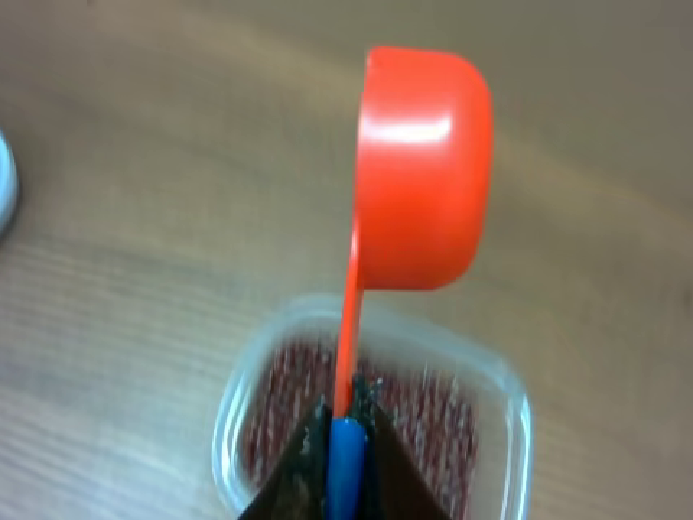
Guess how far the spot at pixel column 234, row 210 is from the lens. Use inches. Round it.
14 in
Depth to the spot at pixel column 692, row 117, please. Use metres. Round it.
0.50 m
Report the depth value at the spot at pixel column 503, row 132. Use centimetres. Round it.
45 cm
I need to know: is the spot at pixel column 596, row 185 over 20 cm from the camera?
yes
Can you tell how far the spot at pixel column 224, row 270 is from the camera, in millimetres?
331 mm
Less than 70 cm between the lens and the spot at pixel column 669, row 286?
yes
